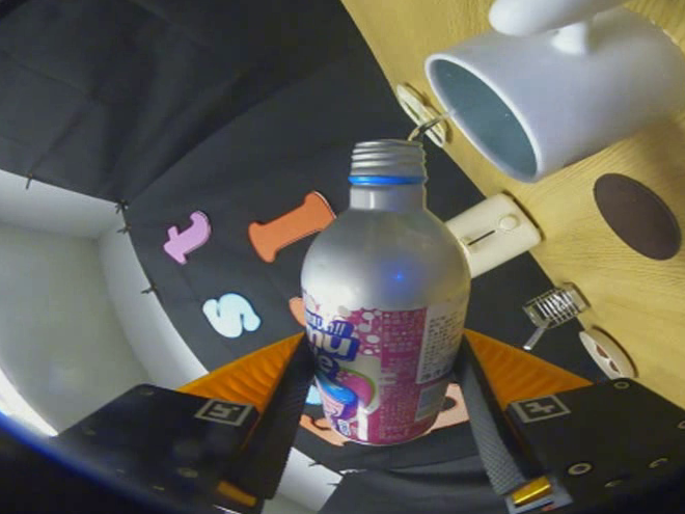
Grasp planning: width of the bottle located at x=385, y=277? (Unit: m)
approximately 0.056 metres

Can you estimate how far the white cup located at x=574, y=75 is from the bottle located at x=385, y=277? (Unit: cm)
approximately 9.4 centimetres

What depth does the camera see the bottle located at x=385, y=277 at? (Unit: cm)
approximately 10.0 centimetres

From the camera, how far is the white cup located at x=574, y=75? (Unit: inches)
approximately 3.3 inches

